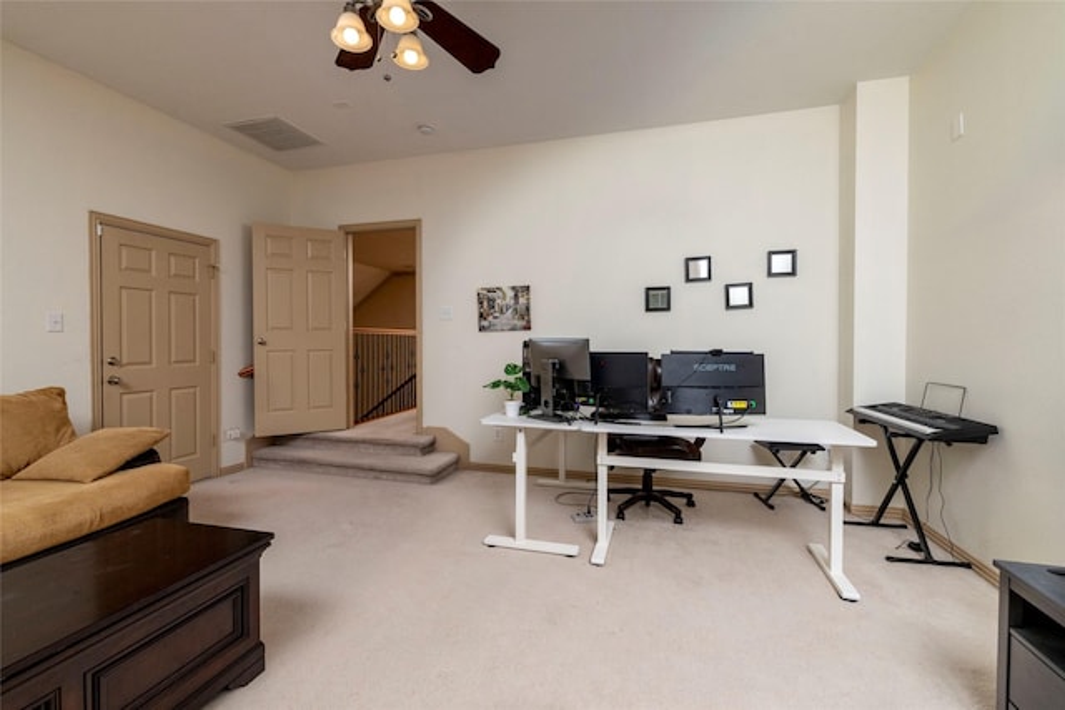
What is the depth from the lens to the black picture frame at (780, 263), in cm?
339.3
